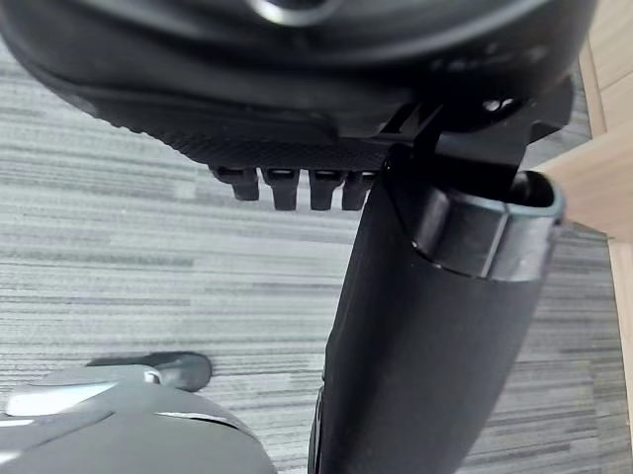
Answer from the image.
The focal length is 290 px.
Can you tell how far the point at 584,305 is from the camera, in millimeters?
779
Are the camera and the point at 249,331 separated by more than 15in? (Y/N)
Y
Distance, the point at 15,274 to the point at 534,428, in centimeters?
109.3
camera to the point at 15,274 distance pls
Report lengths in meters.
0.490
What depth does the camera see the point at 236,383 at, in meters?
0.541
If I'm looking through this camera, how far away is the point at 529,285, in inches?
1.8
